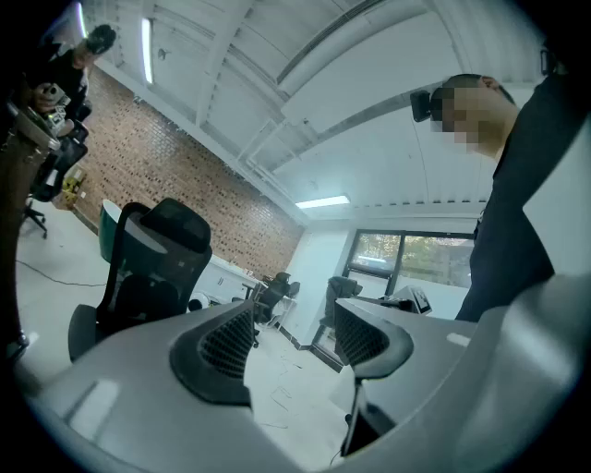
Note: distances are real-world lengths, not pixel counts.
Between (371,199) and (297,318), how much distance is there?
8.814ft

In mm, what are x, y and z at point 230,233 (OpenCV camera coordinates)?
(-1336, -43, 2669)

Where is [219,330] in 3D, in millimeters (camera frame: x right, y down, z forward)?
(-47, 57, 69)

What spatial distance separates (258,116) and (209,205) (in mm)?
1782

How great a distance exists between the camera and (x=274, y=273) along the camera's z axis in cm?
335.3

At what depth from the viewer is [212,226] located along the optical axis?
244.9 centimetres

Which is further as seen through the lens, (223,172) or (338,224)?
(338,224)

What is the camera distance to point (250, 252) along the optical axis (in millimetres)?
2951

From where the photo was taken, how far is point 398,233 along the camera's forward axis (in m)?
2.336

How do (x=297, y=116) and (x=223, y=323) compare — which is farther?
(x=297, y=116)

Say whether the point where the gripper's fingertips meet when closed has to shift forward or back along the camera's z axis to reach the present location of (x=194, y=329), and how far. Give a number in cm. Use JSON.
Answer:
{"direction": "back", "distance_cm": 5.4}

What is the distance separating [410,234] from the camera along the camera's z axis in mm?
2185

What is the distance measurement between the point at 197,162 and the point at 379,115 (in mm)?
2992

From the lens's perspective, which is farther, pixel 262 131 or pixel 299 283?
pixel 299 283

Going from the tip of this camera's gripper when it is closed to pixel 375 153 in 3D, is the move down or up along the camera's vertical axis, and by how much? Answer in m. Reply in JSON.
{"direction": "up", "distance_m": 1.132}

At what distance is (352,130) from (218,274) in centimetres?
276.6

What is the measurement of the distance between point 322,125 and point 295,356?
3182 mm

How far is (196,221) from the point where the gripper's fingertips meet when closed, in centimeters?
73.6

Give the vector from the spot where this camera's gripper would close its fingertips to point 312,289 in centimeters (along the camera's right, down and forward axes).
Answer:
(31.1, 102.7, 255.2)

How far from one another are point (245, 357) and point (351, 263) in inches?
113.48

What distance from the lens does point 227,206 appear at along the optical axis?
102.95 inches

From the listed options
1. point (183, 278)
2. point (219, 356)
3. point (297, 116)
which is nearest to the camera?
point (219, 356)

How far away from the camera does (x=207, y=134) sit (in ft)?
7.174

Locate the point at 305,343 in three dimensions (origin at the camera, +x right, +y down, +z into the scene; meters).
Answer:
(0.159, 1.980, 2.189)

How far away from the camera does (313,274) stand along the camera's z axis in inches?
112.39

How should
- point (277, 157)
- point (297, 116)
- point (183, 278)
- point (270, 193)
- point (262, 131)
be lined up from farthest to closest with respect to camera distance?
point (270, 193)
point (277, 157)
point (262, 131)
point (297, 116)
point (183, 278)

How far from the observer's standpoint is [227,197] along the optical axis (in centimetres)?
260.6
